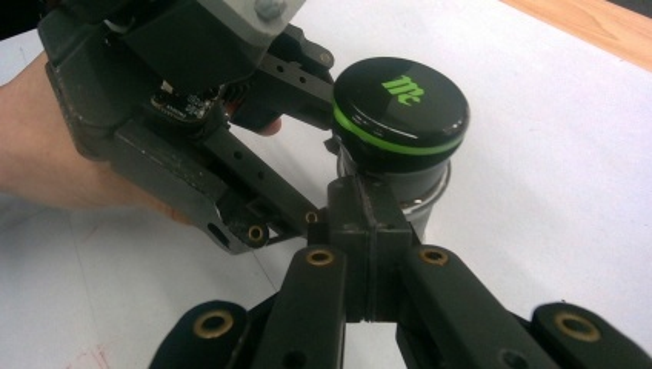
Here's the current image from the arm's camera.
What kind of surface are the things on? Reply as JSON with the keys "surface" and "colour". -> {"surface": "flat tabletop or sheet", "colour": "white"}
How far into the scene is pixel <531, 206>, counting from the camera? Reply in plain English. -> Somewhere near 194mm.
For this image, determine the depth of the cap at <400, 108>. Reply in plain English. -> 84mm from the camera.
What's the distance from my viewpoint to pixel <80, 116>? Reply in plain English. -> It's 82mm away.
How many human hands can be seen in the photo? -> One human hand can be seen.
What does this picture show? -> A black gripper reaches towards a container with a glossy black top marked with a green logo and stripe, while a person's hand is next to another dark mechanical device on the left.
